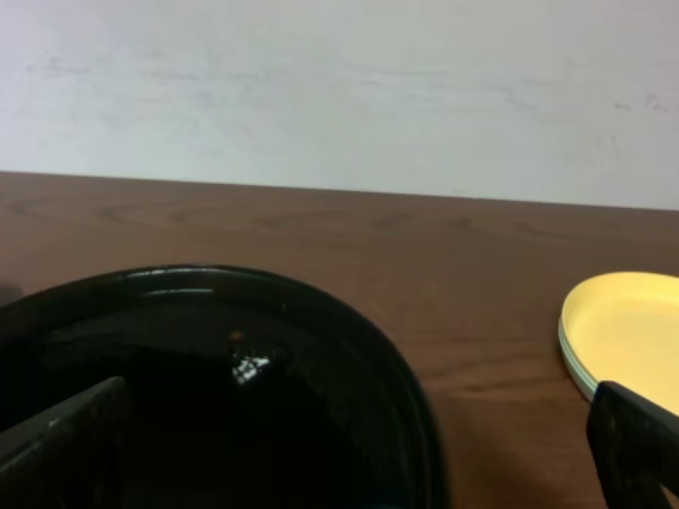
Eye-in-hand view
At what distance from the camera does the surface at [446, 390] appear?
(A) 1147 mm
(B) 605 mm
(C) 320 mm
C
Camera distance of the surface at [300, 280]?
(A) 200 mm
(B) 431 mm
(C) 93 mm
B
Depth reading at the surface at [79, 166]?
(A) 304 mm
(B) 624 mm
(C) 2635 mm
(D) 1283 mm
B
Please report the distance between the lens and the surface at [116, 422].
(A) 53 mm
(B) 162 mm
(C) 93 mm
C
